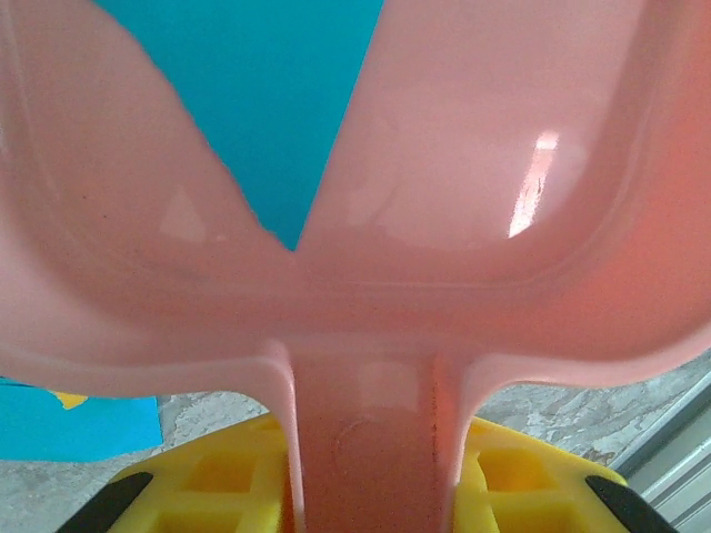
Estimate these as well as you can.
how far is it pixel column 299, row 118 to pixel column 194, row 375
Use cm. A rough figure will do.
About 5 cm apart.
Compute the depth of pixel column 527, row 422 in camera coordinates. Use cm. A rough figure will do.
Looks like 18 cm.
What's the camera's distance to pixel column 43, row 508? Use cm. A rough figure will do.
Approximately 17 cm.
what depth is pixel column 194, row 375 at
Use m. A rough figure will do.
That's 0.06 m.
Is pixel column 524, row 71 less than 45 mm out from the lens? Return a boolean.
false
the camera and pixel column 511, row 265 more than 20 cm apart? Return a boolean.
false
